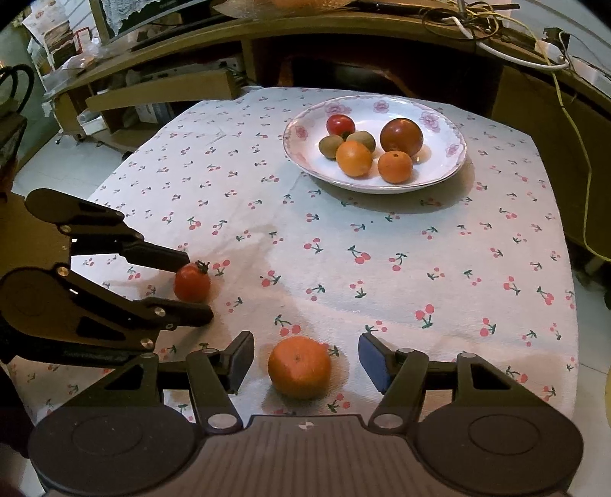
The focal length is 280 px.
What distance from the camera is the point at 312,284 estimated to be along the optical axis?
0.201 meters

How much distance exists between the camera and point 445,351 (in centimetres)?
15.9

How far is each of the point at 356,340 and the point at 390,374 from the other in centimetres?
8.4

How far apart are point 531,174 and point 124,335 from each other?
1.311ft

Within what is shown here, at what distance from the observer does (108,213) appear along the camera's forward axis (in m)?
0.167

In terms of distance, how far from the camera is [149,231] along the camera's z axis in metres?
0.256

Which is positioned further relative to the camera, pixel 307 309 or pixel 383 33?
pixel 383 33

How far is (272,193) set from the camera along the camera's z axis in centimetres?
26.4

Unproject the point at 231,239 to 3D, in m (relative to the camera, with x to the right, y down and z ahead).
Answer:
(-0.066, -0.026, 0.237)

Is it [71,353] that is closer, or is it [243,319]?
[71,353]

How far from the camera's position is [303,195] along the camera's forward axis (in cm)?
25.6

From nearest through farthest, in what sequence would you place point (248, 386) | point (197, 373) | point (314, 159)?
point (197, 373) → point (248, 386) → point (314, 159)

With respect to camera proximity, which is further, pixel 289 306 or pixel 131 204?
pixel 131 204

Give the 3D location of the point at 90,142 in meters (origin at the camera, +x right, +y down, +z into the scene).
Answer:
(-1.188, -0.692, 1.092)

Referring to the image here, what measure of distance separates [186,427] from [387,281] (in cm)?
16.7

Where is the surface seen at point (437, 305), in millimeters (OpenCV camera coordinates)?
(88, 25, 178)

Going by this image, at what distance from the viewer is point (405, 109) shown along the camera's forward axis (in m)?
0.284

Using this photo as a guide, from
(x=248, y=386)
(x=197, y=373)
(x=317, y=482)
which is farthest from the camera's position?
(x=248, y=386)

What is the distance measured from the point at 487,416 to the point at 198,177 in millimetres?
328

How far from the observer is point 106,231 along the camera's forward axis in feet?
0.505

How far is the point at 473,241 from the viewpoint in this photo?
0.202 m

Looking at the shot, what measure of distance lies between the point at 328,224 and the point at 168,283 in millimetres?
143

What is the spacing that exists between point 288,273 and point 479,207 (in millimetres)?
183
